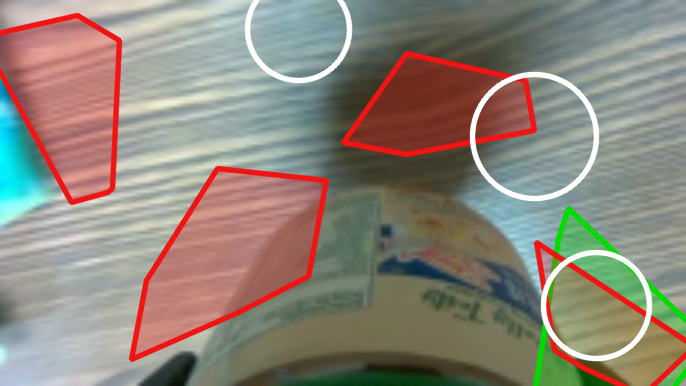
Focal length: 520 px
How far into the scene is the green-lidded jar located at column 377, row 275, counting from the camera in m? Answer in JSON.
{"estimate_m": 0.080}
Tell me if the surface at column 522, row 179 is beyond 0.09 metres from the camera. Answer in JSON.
{"estimate": true}
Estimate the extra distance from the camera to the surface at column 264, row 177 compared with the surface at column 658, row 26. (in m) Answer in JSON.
{"estimate_m": 0.037}
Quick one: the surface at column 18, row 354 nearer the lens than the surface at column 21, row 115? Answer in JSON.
{"estimate": false}
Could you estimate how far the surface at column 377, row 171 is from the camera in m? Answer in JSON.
{"estimate_m": 0.159}
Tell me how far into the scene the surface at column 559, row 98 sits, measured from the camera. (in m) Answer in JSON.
{"estimate_m": 0.141}
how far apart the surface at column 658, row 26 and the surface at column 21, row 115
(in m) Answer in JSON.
{"estimate_m": 0.189}
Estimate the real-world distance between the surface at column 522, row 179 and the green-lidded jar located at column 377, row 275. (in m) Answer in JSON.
{"estimate_m": 0.088}
